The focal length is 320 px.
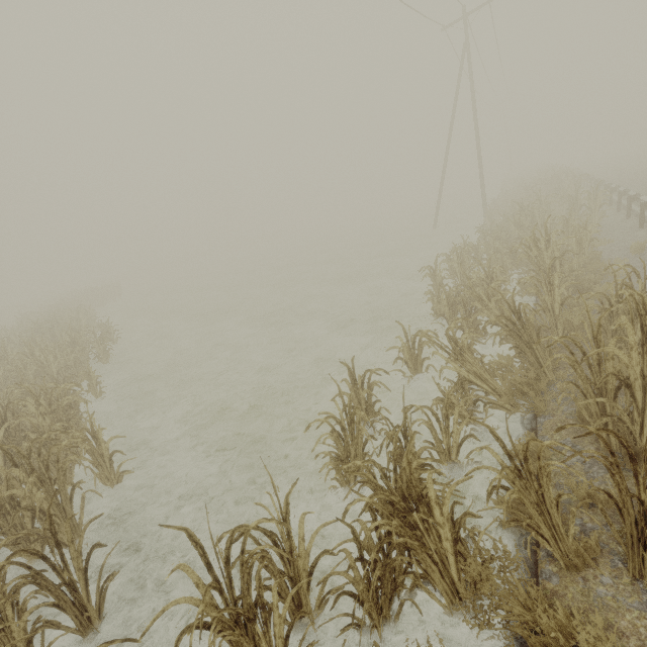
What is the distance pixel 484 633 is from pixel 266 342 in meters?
10.4

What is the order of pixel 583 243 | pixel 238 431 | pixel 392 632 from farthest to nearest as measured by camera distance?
1. pixel 583 243
2. pixel 238 431
3. pixel 392 632

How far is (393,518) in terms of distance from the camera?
2.73m

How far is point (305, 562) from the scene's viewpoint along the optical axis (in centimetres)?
296

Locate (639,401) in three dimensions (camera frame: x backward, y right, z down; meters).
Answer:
(-3.27, 3.19, 0.79)

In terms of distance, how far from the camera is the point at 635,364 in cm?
314

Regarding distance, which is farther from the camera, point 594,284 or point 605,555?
point 594,284

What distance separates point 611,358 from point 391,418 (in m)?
3.79

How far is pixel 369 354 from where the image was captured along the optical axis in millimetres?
9266

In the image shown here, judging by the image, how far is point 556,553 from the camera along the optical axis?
2789mm

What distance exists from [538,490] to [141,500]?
5.97 meters

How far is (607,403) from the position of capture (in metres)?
3.54

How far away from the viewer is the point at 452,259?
11531 mm

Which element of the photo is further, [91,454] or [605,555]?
[91,454]

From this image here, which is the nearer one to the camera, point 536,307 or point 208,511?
point 208,511

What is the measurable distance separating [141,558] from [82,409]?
688cm

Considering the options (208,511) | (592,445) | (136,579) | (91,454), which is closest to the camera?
(592,445)

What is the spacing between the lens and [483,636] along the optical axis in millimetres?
2900

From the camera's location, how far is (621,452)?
11.8 feet

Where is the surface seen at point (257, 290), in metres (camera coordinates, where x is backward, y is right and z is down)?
(-22.52, -4.61, -2.29)
